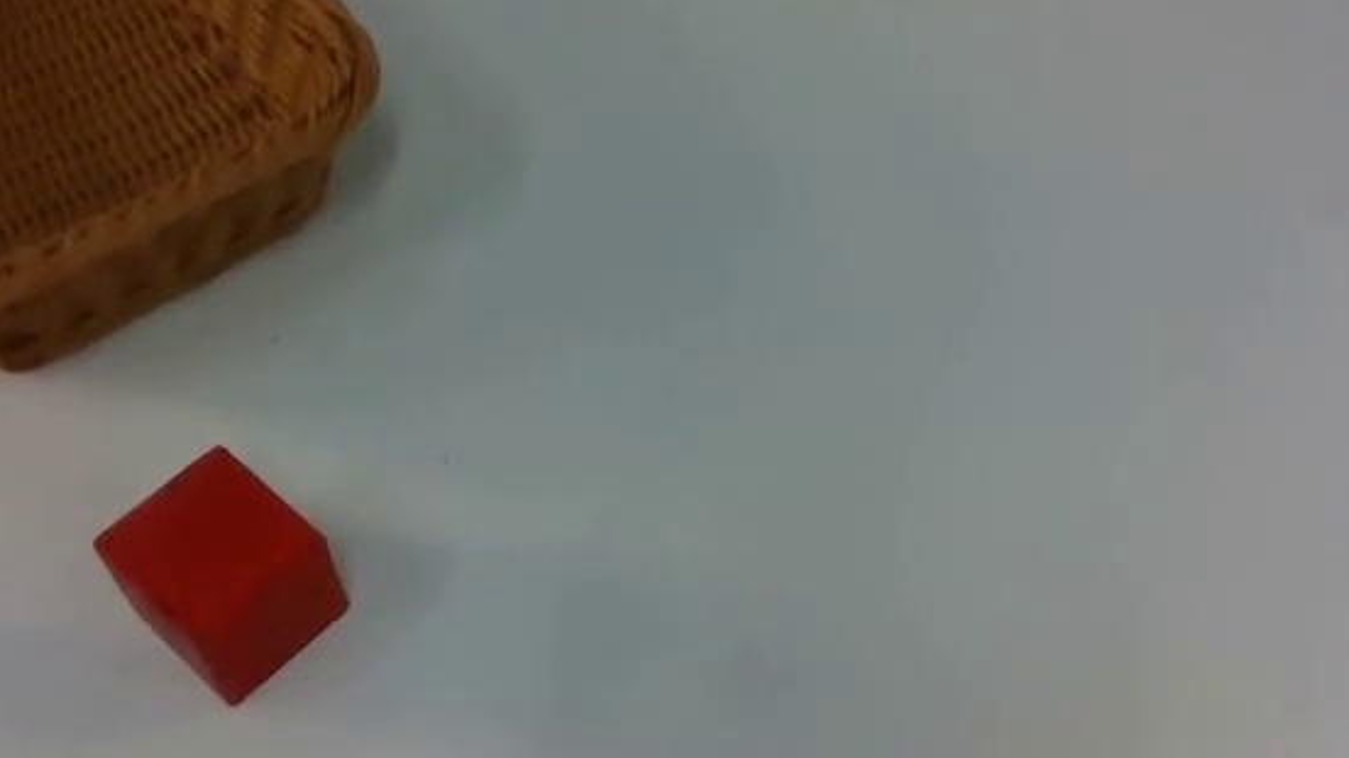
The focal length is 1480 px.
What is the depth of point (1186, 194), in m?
0.558
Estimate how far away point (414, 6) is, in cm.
62.8
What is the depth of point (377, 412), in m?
0.519
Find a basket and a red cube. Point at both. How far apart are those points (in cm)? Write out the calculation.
Basket: pixel (84, 84), depth: about 59.4 cm
Red cube: pixel (221, 566), depth: about 43.1 cm
Gap in the image plane: about 20.3 cm
Depth gap = 59.4 - 43.1 = 16.3 cm
Distance = sqrt(gap in the image plane^2 + depth gap^2) = sqrt(20.3^2 + 16.3^2) = 26.0 cm
